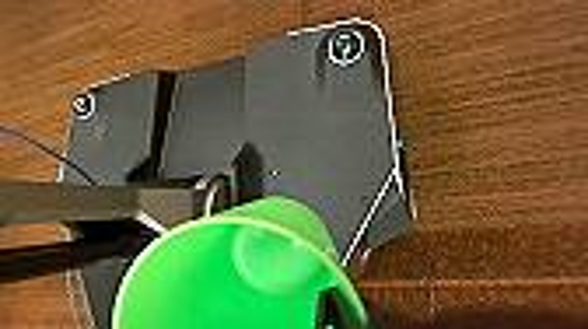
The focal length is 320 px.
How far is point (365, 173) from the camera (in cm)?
43.3
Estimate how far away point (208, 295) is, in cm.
16.1
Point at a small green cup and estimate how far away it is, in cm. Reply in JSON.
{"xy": [236, 271], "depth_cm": 17.8}
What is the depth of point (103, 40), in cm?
91.5
